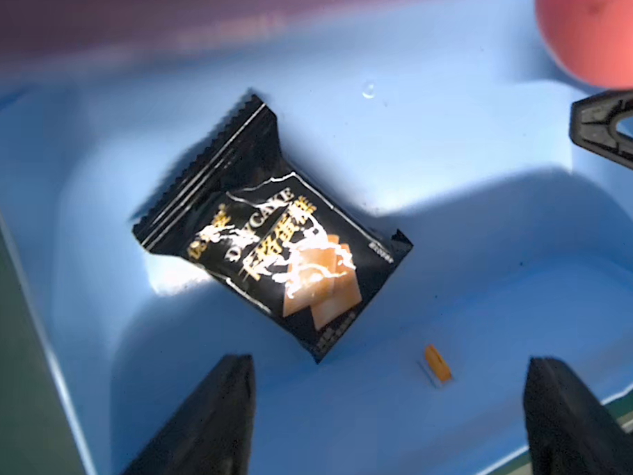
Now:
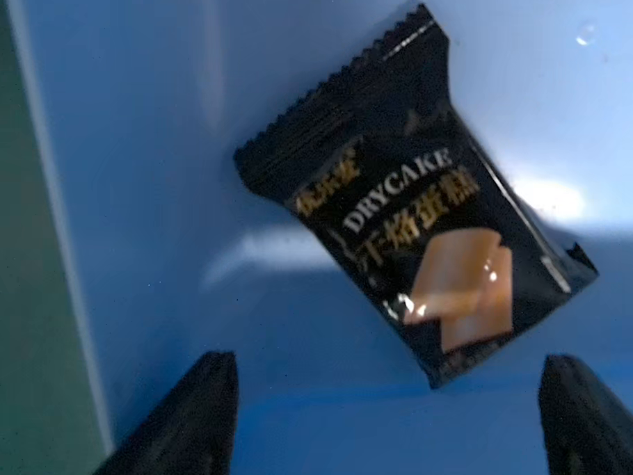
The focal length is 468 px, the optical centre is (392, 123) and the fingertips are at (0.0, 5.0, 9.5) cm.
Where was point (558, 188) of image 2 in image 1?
[374, 193]
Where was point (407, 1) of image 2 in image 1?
[244, 94]
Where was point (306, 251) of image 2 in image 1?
[198, 285]
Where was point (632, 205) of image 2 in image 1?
[423, 186]
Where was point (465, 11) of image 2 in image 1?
[284, 93]
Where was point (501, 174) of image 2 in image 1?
[329, 197]
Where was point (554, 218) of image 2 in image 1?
[375, 215]
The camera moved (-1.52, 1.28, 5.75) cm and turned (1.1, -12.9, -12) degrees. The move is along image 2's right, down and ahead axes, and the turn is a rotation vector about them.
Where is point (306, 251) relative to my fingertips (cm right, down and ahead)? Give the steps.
Match in image 1: (198, 285)
Lens distortion: small, but non-square pixels can throw off triangulation
Depth by eye ≈ 15.3 cm
Right of the camera ≈ -2.8 cm
Down from the camera ≈ 3.9 cm
Offset = (right, down, depth) - fingertips = (-2.8, 3.9, 15.3) - (0.0, 5.0, 9.5) = (-2.8, -1.1, 5.8) cm
If I closed now, would that point be between the fingertips? no
